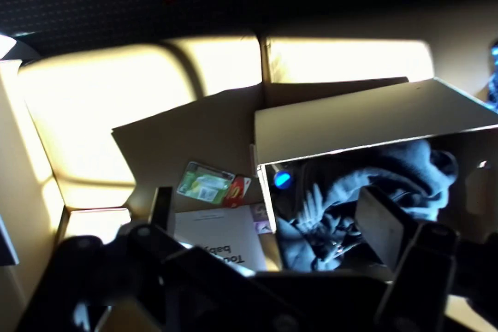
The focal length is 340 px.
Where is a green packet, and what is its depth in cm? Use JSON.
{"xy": [205, 181], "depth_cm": 86.4}
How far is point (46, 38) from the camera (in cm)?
106.0
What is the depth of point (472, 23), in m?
0.732
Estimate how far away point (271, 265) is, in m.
0.764
